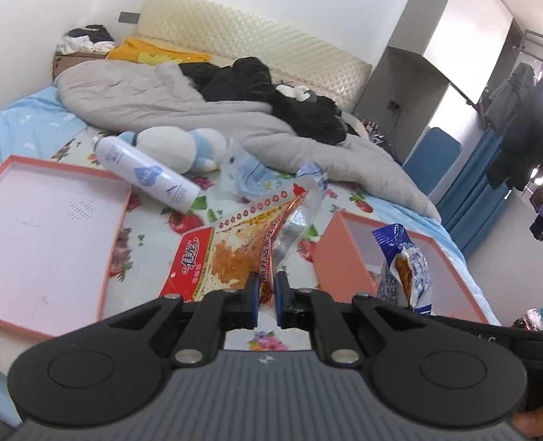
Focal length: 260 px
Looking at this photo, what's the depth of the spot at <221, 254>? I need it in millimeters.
approximately 170 mm

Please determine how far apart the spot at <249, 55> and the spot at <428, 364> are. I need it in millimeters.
approximately 2005 mm

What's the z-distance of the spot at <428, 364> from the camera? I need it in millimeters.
approximately 51 mm

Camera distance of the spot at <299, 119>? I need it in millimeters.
approximately 900 mm

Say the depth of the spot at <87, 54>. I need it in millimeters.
approximately 1126 mm

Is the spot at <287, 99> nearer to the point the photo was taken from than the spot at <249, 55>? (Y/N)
Y

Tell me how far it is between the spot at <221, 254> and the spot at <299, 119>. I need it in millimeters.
approximately 837 mm

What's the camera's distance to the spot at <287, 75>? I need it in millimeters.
approximately 1752 mm

